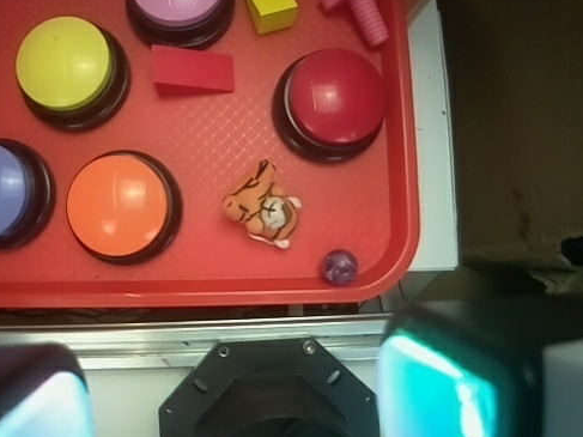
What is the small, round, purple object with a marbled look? It is a small ball that resembles a marble.
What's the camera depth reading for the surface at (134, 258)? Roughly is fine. ~0.28 m
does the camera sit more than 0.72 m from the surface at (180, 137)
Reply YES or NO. NO
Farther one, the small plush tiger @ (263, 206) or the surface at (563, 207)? the surface at (563, 207)
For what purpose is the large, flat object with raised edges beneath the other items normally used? It is a tray, which is normally used for holding and carrying items.
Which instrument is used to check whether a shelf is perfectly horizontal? A spirit level.
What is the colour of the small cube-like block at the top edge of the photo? The small block is yellow.
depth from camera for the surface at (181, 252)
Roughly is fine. ~0.30 m
